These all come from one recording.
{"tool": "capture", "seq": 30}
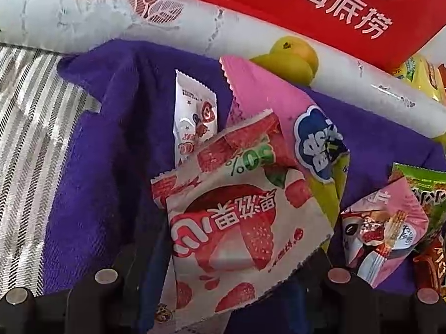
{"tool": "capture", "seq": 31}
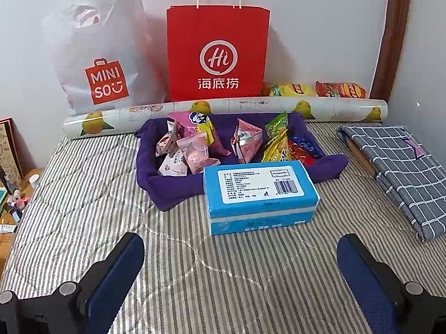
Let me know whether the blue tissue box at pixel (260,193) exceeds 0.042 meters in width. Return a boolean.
True
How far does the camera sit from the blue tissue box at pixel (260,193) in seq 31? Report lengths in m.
0.341
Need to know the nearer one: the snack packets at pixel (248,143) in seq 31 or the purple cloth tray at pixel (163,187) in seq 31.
purple cloth tray
